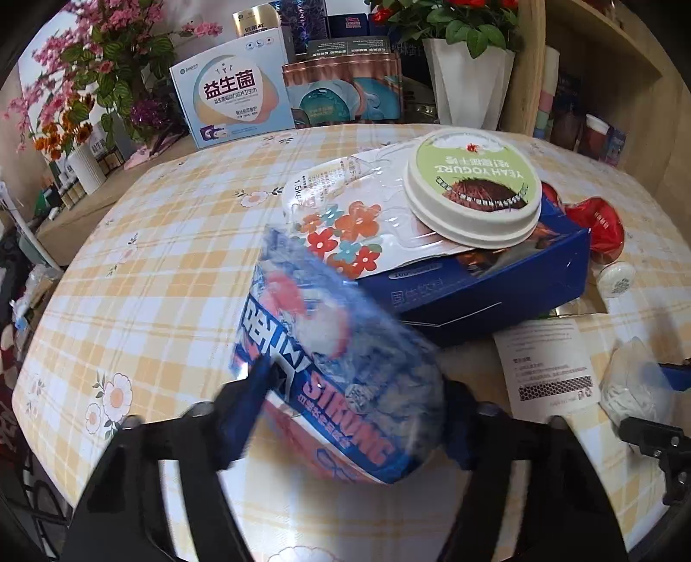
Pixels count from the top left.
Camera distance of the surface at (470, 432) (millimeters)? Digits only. 67
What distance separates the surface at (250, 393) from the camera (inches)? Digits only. 3.3
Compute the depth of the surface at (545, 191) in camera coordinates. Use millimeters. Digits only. 142
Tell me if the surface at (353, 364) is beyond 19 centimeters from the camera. no
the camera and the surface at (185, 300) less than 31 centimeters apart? yes
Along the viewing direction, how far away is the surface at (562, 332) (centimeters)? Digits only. 11.7
